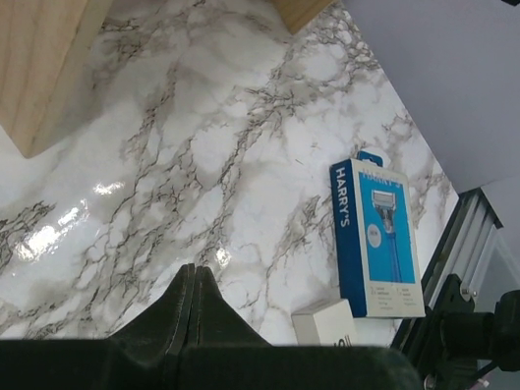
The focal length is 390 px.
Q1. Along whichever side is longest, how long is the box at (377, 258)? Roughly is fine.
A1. 21 centimetres

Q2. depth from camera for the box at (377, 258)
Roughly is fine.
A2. 45 centimetres

